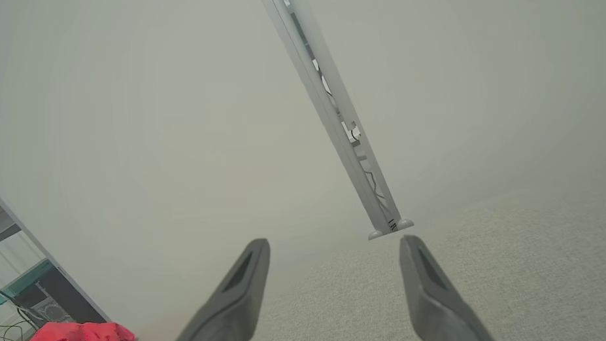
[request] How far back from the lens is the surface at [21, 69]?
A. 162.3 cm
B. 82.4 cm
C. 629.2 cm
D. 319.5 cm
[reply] B
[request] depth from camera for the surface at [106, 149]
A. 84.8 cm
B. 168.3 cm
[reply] A
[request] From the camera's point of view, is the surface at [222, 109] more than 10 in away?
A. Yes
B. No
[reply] A
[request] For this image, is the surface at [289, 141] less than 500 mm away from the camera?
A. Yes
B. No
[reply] B
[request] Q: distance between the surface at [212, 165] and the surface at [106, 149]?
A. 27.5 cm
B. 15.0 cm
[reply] A
